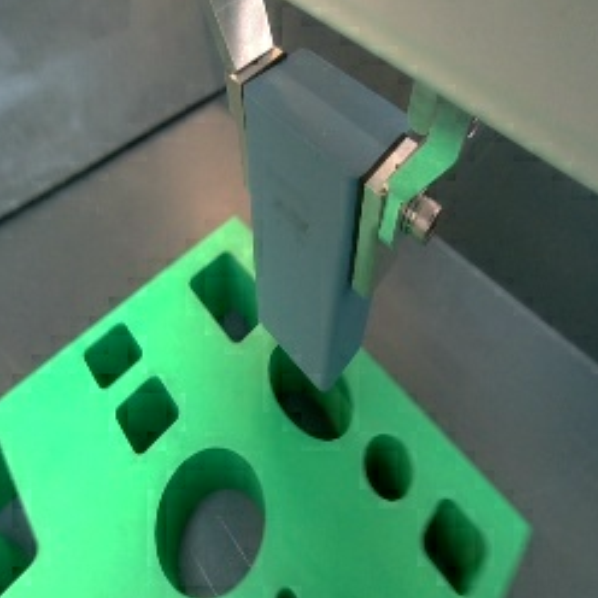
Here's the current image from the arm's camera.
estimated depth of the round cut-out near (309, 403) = 26.4 cm
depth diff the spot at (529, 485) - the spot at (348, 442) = 4.3 cm
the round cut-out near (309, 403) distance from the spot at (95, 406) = 13.4 cm
